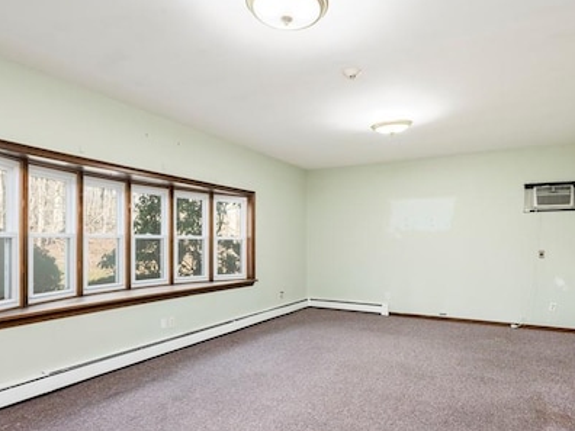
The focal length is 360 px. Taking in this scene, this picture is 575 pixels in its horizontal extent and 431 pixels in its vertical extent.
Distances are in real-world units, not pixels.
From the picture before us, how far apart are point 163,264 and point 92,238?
91 cm

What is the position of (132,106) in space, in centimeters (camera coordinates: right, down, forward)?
(-154, -106, 379)

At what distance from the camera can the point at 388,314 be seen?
5.91m

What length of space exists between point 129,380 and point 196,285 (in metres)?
1.55

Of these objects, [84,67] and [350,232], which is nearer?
[84,67]

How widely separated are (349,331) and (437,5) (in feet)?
12.8

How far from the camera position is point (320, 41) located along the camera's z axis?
2.51 meters

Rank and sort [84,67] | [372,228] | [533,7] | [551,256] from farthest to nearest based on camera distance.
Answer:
[372,228] > [551,256] > [84,67] > [533,7]

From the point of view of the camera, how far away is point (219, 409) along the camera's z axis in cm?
254

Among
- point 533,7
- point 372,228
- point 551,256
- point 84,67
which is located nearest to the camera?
point 533,7

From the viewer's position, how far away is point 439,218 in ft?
18.5

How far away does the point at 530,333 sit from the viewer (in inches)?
183

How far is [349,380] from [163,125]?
325 centimetres

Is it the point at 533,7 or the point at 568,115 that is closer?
the point at 533,7

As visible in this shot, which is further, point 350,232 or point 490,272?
point 350,232

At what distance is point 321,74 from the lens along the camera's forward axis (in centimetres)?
301

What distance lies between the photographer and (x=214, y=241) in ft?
16.4

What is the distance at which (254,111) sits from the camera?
386 cm

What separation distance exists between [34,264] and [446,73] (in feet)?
12.7

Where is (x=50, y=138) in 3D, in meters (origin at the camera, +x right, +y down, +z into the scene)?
(-1.95, -0.61, 3.12)

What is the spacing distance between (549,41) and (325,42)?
4.86 ft

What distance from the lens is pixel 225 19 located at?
2.30 meters

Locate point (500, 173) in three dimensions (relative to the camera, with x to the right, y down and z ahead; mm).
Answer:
(3115, -587, 5284)
